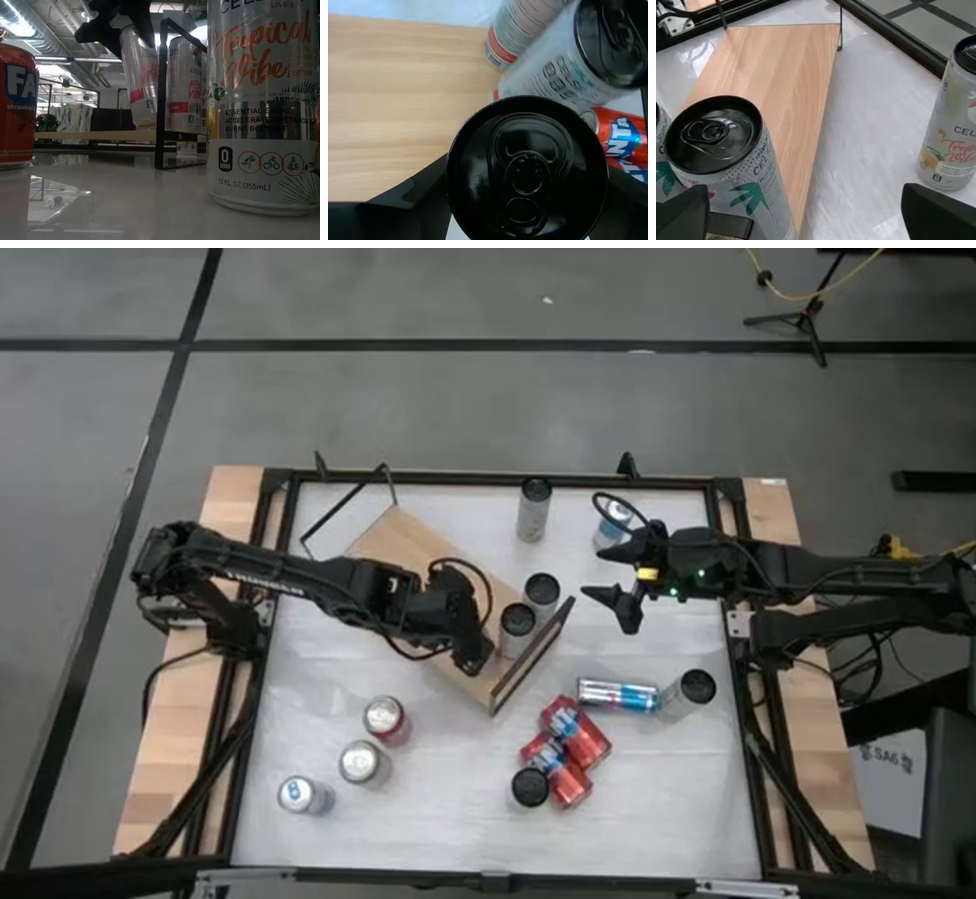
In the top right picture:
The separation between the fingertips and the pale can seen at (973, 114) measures 8.1 inches.
